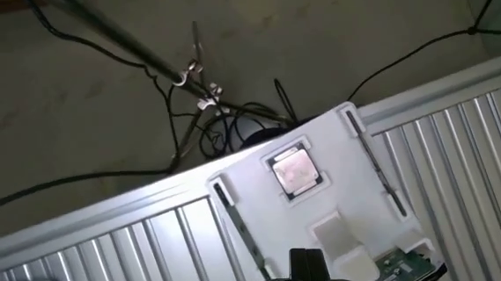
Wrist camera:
Q: Wider than 5.9 cm? I mean the square chip at column 296, row 171. Reply YES or NO.
A: NO
Q: How far into the scene is the white tray at column 343, row 148, counting from the camera? [cm]
A: 40.5
Q: need distance the square chip at column 296, row 171 to the ribbed metal table at column 493, row 145
[cm]
A: 24.9
